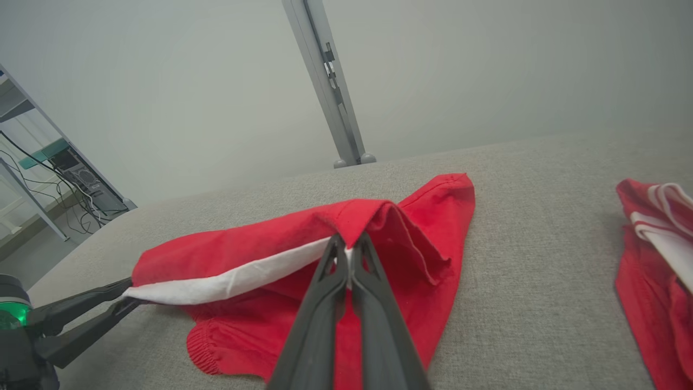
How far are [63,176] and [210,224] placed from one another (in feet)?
4.108

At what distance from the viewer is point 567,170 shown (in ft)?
0.826

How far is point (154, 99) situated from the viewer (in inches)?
27.54

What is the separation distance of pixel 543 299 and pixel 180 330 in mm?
293

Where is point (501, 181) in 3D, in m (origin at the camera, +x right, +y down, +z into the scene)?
(0.159, -0.012, 0.266)

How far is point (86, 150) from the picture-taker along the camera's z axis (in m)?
0.873

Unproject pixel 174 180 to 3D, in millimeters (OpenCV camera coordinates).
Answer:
(-577, -45, 890)

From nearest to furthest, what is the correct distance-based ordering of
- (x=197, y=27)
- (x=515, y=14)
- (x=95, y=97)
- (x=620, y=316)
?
1. (x=620, y=316)
2. (x=515, y=14)
3. (x=197, y=27)
4. (x=95, y=97)

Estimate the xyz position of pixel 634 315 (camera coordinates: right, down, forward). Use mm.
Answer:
(158, 66, 135)

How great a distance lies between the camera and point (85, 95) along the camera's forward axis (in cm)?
73.0

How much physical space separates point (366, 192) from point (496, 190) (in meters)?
0.140

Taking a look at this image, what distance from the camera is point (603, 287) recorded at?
0.156 metres

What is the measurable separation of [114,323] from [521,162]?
0.418 meters

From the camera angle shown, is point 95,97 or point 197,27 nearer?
point 197,27

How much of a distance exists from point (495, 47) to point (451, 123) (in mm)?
156

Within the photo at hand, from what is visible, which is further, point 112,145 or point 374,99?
point 112,145

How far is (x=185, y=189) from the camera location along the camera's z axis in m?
0.911

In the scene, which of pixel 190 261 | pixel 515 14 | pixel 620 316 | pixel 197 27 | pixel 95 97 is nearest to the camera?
pixel 620 316

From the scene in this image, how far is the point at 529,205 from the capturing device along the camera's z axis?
22.8cm

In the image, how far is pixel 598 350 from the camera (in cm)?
13.3

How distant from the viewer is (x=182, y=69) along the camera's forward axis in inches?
24.72

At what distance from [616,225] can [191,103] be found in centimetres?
82.1

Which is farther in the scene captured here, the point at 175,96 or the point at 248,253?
the point at 175,96
